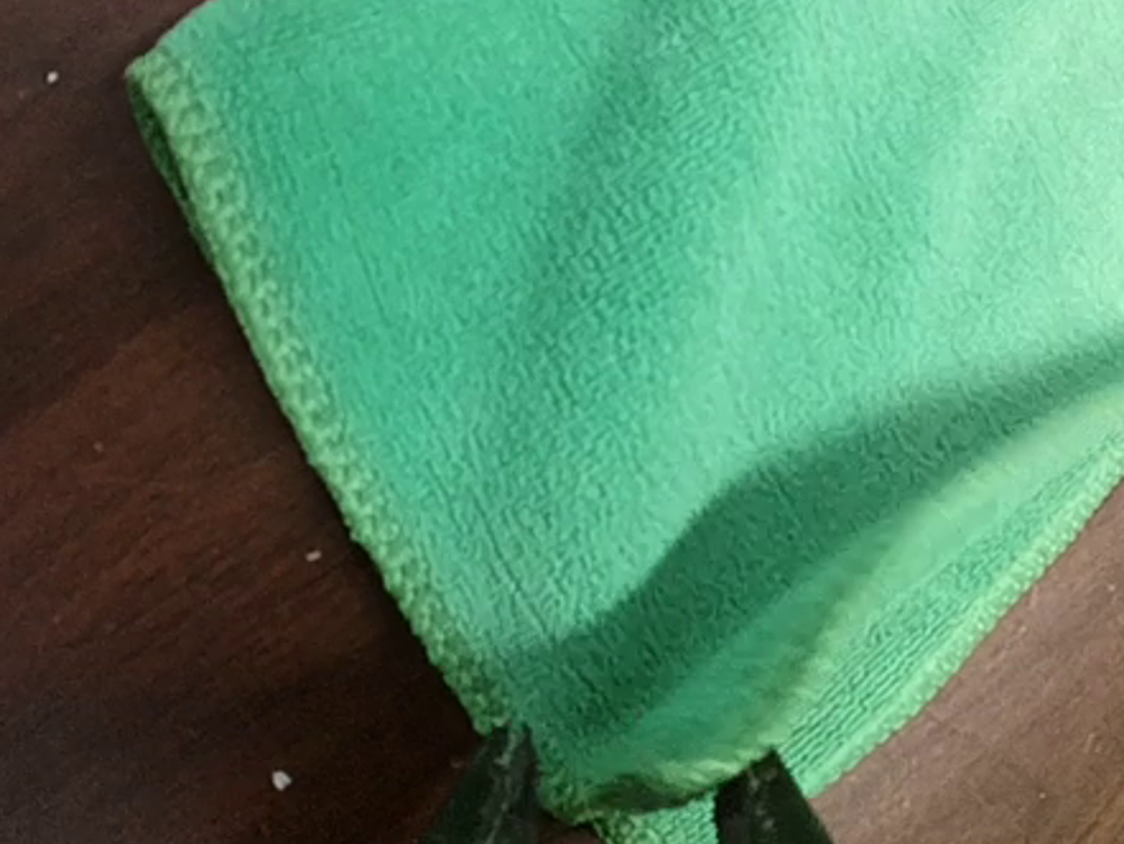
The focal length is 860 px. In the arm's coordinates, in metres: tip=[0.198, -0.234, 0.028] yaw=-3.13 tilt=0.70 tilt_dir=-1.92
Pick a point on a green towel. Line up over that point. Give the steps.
Green towel: at (727, 220)
Spot straight below the gripper: (588, 734)
Offset right in the image ≈ 0.020 m
Offset up in the image ≈ 0.075 m
Image right, in the arm's axes = (cos(yaw), sin(yaw)) = (cos(-3.13), sin(-3.13)) = (-1.000, -0.012)
Image up, in the arm's axes = (-sin(yaw), cos(yaw)) = (0.012, -1.000)
Move = offset right × image right + offset up × image up = 0.020 × (-1.000, -0.012) + 0.075 × (0.012, -1.000) = (-0.019, -0.075) m
Goal = tip + move = (0.198, -0.234) + (-0.019, -0.075) = (0.179, -0.309) m
Length of the move = √((-0.019)² + (-0.075)²) = 0.077 m
Lined up before the move (within 0.02 m)? 0.077 ≥ 0.02, so no
